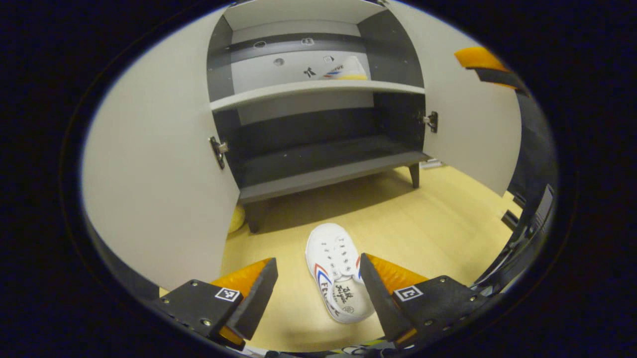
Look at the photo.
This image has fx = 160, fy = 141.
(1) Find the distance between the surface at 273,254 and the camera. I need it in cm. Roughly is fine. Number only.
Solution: 29
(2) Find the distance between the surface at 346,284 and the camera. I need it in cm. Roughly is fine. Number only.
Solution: 20
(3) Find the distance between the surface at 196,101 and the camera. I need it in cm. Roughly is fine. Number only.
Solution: 15
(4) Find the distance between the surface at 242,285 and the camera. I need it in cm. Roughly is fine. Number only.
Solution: 8
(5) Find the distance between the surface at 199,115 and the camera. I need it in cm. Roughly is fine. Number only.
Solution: 16
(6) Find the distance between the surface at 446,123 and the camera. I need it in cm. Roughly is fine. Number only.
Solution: 26
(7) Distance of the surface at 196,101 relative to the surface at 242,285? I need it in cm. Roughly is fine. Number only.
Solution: 26
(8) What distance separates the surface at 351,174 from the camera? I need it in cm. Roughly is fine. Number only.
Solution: 31
